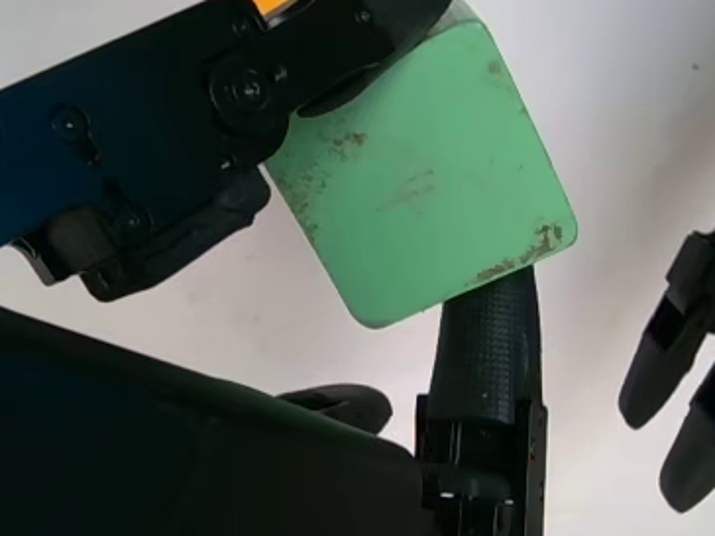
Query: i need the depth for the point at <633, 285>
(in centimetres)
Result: I'd estimate 43.5 cm.
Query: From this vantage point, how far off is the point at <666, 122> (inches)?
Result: 14.9 in or so.
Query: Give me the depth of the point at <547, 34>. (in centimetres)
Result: The point at <547, 34> sits about 33.8 cm away.
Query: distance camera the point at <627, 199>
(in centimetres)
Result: 39.9 cm.
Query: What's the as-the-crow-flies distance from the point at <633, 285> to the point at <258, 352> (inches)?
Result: They're about 8.3 in apart.
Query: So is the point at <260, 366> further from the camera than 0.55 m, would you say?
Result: no
